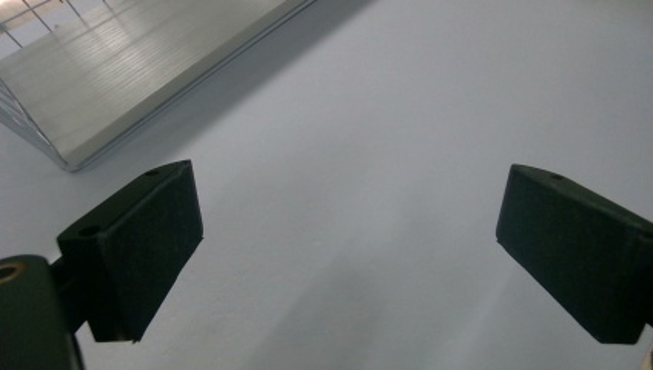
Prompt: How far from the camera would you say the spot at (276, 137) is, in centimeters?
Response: 19.9

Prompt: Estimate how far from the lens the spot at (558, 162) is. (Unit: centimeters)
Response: 16.7

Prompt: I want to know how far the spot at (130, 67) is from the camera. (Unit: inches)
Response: 9.2

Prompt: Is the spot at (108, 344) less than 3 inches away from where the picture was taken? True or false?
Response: False

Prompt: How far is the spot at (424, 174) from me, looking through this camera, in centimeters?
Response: 17.2

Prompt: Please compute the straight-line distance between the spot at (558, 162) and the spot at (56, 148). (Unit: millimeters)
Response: 279

